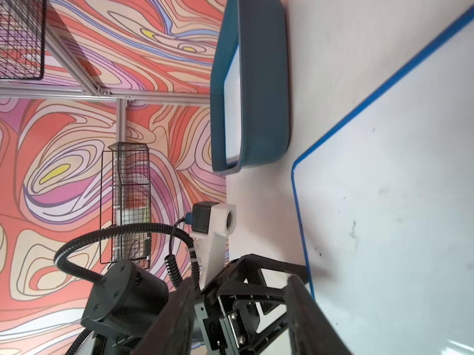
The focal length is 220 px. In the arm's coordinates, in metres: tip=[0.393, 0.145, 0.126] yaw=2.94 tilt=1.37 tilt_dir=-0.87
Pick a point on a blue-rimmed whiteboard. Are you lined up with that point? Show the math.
Blue-rimmed whiteboard: at (430, 186)
Going straight down, the gripper lands at: (441, 273)
Error right in the image ≈ 0.003 m
Error up in the image ≈ 0.046 m
Image right, in the arm's axes = (cos(yaw), sin(yaw)) = (cos(2.94), sin(2.94)) = (-0.980, 0.200)
Image up, in the arm's axes = (-sin(yaw), cos(yaw)) = (-0.200, -0.980)
Move = error right * image right + error up * image up = 0.003 * (-0.980, 0.200) + 0.046 * (-0.200, -0.980) = (-0.012, -0.044) m
Goal = tip + move = (0.393, 0.145) + (-0.012, -0.044) = (0.381, 0.101) m
Distance to move = sqrt((-0.012)^2 + (-0.044)^2) = 0.046 m
Lined up (within 0.02 m)? 0.046 >= 0.02, so no
